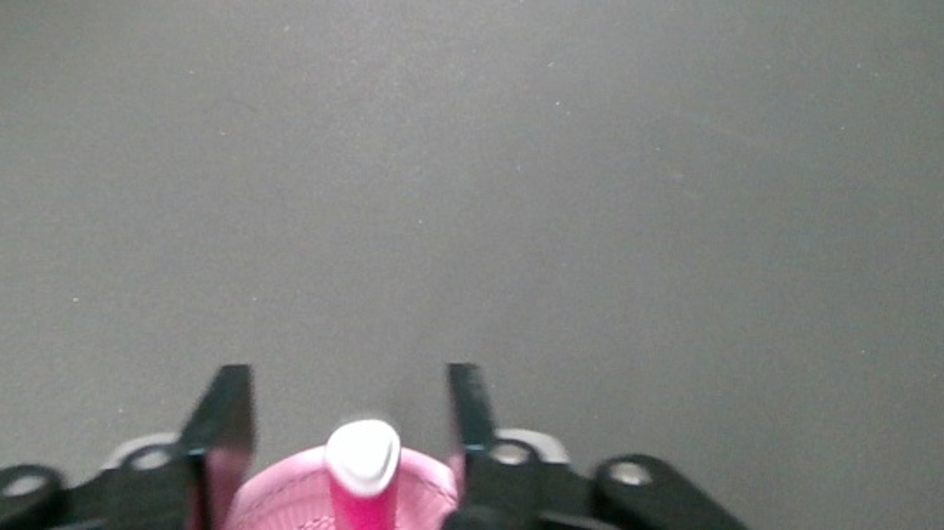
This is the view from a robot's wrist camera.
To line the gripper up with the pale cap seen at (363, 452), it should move 0.1 in right and 0.2 in down.
